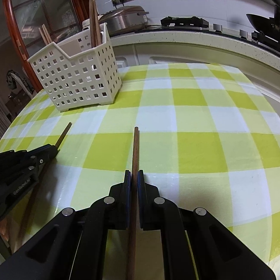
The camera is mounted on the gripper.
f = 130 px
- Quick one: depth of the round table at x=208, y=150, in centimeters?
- 13.9 cm
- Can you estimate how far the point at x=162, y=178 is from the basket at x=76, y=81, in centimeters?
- 20.6 cm
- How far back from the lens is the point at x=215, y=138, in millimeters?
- 148 mm
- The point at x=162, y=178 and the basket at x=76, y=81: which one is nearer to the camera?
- the point at x=162, y=178
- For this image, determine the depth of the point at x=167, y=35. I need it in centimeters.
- 33.2 cm
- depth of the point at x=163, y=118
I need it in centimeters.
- 18.7 cm
